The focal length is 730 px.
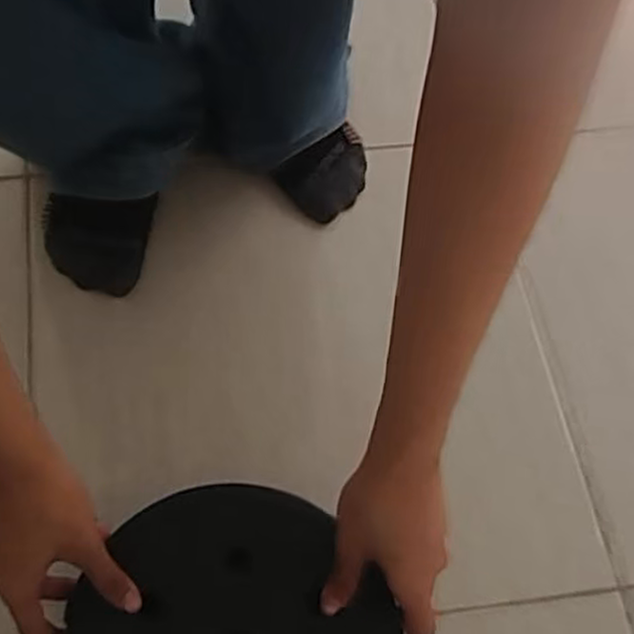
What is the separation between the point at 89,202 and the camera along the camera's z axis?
23.23 inches

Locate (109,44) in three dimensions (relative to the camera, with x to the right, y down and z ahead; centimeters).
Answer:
(-13.1, -16.9, 47.3)

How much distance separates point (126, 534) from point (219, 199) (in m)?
0.307

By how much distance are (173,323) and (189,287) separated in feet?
0.119

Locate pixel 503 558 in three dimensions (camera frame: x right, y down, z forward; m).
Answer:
(0.131, 0.172, 0.517)

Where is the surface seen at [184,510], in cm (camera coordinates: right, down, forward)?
(-7.9, 11.6, 42.2)

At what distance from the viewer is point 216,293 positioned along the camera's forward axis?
0.579 meters

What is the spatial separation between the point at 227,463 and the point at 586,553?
258 millimetres

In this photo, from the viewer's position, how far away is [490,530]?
53.1cm

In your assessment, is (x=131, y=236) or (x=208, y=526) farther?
(x=131, y=236)

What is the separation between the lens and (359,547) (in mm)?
381

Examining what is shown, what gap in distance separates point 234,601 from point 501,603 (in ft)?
0.660

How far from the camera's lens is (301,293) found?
58.7cm

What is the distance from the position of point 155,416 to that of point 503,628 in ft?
0.926

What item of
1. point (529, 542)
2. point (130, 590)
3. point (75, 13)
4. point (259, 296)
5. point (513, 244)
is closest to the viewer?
point (513, 244)

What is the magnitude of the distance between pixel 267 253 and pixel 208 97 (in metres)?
0.126

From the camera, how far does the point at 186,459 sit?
0.509 meters

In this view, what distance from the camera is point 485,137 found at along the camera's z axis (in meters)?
0.273

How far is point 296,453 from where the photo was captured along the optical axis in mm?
508

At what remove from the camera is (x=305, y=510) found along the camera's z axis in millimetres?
429

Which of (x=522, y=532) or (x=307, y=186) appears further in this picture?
(x=307, y=186)

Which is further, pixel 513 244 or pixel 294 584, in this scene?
pixel 294 584

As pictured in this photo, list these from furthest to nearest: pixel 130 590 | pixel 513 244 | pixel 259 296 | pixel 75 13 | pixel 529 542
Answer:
pixel 259 296 > pixel 529 542 > pixel 75 13 > pixel 130 590 > pixel 513 244
